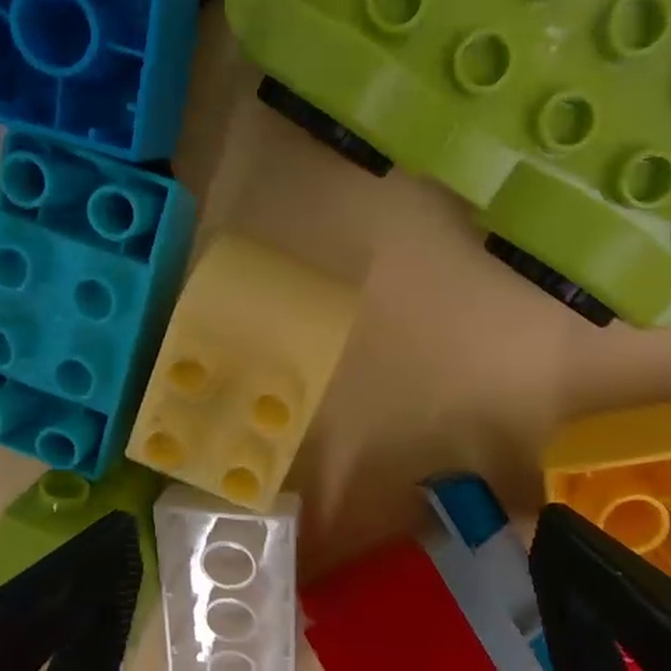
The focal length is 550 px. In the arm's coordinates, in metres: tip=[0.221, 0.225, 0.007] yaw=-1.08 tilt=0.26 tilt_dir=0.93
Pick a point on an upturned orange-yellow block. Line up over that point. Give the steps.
Upturned orange-yellow block: at (668, 489)
Where the gripper would land: (350, 449)
Error right in the picture ≈ 0.066 m
Error up in the picture ≈ 0.001 m
Picture right, in the arm's axes = (cos(yaw), sin(yaw)) = (cos(-1.08), sin(-1.08)) = (0.471, -0.882)
Picture up, in the arm's axes = (-sin(yaw), cos(yaw)) = (0.882, 0.471)
Move = error right * picture right + error up * picture up = 0.066 * (0.471, -0.882) + 0.001 * (0.882, 0.471) = (0.032, -0.058) m
Goal = tip + move = (0.221, 0.225) + (0.032, -0.058) = (0.253, 0.167) m
Length of the move = sqrt(0.032^2 + (-0.058)^2) = 0.066 m
Lined up already (within 0.02 m)? 0.066 >= 0.02, so no
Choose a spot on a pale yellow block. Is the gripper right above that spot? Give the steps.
Pale yellow block: at (250, 351)
Where the gripper would land: (350, 449)
Error right in the picture ≈ -0.017 m
Error up in the picture ≈ 0.030 m
Picture right, in the arm's axes = (cos(yaw), sin(yaw)) = (cos(-1.08), sin(-1.08)) = (0.471, -0.882)
Picture up, in the arm's axes = (-sin(yaw), cos(yaw)) = (0.882, 0.471)
Move = error right * picture right + error up * picture up = -0.017 * (0.471, -0.882) + 0.030 * (0.882, 0.471) = (0.018, 0.029) m
Goal = tip + move = (0.221, 0.225) + (0.018, 0.029) = (0.239, 0.254) m
Length of the move = sqrt(0.018^2 + 0.029^2) = 0.034 m
Lined up (within 0.02 m)? 0.034 >= 0.02, so no
